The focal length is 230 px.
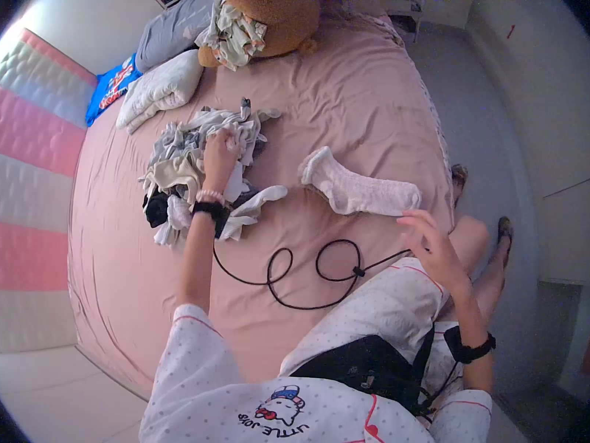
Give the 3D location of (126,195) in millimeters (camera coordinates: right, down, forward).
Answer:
(-648, -96, 693)

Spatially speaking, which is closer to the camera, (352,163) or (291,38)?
(352,163)

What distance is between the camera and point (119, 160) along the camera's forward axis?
2.426ft

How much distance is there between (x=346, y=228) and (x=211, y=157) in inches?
12.89

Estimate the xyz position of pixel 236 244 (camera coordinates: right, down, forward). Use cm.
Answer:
(-14.7, 5.9, 55.7)

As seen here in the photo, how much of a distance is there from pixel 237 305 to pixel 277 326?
0.377ft

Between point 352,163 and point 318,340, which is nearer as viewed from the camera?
point 318,340

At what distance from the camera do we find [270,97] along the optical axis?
60.2 cm

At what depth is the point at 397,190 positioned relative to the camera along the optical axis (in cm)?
45.8

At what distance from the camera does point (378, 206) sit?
1.554 ft

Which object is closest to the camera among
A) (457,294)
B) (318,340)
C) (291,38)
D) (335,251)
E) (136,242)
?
(457,294)

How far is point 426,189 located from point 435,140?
0.14m

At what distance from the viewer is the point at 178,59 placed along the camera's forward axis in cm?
61.6

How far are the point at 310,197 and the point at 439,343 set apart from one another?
1.472 ft

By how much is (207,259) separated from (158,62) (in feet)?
2.94

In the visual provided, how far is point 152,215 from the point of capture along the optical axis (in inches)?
20.95

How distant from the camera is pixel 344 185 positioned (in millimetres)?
488

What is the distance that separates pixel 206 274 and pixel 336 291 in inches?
11.27

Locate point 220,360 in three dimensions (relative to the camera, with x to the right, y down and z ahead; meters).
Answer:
(-0.097, 0.180, 0.243)

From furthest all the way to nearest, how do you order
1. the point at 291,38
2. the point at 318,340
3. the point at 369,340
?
the point at 291,38
the point at 318,340
the point at 369,340

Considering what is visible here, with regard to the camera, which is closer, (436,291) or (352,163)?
(436,291)

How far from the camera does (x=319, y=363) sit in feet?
1.15

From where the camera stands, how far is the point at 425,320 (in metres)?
0.36
